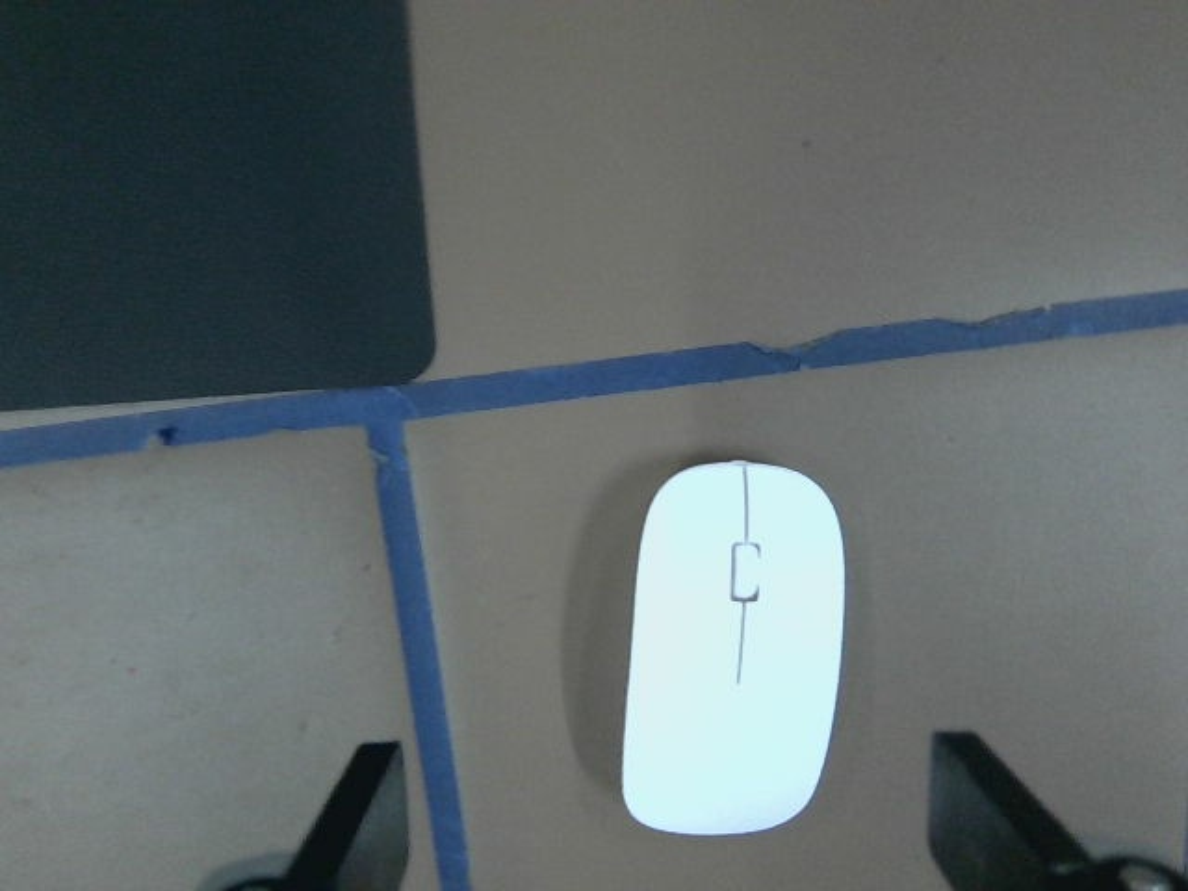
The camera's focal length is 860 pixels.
- Is the mouse's width bigger than 2 cm?
a. Yes
b. No
- a
- Please, the length of the mouse?
a. 10.7 cm
b. 16.3 cm
- a
